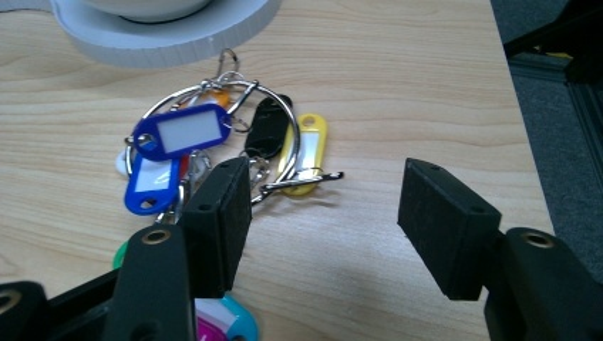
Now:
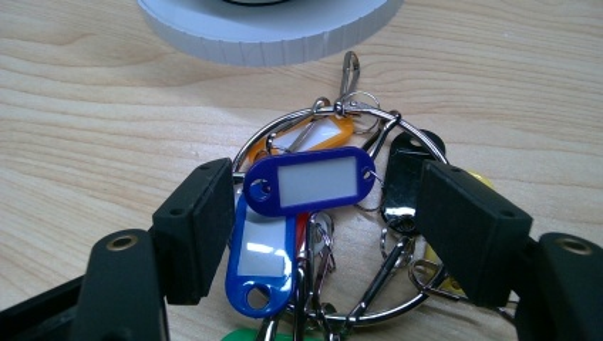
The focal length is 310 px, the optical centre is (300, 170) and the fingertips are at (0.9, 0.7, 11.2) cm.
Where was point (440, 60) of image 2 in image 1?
[299, 50]
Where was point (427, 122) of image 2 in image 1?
[285, 91]
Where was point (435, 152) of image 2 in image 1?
[284, 106]
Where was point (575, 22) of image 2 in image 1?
[396, 18]
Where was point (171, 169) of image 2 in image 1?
[90, 143]
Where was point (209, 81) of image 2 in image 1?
[123, 81]
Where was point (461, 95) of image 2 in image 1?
[312, 71]
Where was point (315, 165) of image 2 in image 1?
[185, 119]
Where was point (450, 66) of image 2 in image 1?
[305, 53]
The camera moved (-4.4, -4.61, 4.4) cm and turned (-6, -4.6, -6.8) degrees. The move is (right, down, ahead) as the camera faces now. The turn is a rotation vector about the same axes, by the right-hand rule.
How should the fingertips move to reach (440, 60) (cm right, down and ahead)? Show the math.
Match in image 1: (299, 50)
Lens distortion: small
With the camera's turn undone = (299, 50) rotated by (6, 4.6, 6.8) degrees = (341, 13)
Disparity in x = 341 - 440 = -99 px
Pixels from centre = 341 - 300 = 41 px
Depth = (focal length * move right - pixels from centre * move ahead) / disparity = (310 * (-4.4) - 41 * 4.4) / (-99) = (-1364 - 180.4) / (-99) = -1544.4 / (-99) = 15.6 cm
Right of the camera = (x - centre x) * depth / focal length = (440 - 300) * 15.6 / 310 = 7.0 cm
Down from the camera = (y - centre y) * depth / focal length = (60 - 170) * 15.6 / 310 = -5.5 cm
From the fingertips = (right, down, depth) - fingertips = (7.0, -5.5, 15.6) - (0.9, 0.7, 11.2) = (6.1, -6.2, 4.4) cm
Would closing now pinch that exact spot? no
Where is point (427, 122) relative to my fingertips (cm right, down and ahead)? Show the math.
Match in image 1: (285, 91)
Lens distortion: small
With the camera's turn undone = (285, 91) rotated by (6, 4.6, 6.8) degrees = (322, 56)
Disparity in x = 322 - 427 = -105 px
Pixels from centre = 322 - 300 = 22 px
Depth = (focal length * move right - pixels from centre * move ahead) / disparity = (310 * (-4.4) - 22 * 4.4) / (-105) = (-1364 - 96.8) / (-105) = -1460.8 / (-105) = 13.9 cm
Right of the camera = (x - centre x) * depth / focal length = (427 - 300) * 13.9 / 310 = 5.7 cm
Down from the camera = (y - centre y) * depth / focal length = (122 - 170) * 13.9 / 310 = -2.2 cm
From the fingertips = (right, down, depth) - fingertips = (5.7, -2.2, 13.9) - (0.9, 0.7, 11.2) = (4.8, -2.9, 2.7) cm
Would closing now pinch that exact spot? no
